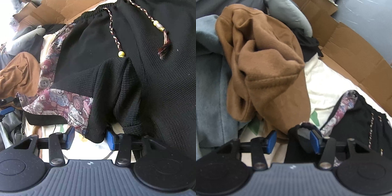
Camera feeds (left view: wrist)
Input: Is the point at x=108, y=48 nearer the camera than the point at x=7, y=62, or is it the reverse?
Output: the point at x=108, y=48
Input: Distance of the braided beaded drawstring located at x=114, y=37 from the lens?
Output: 20.1 cm
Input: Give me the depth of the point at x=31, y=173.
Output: 4.0 cm
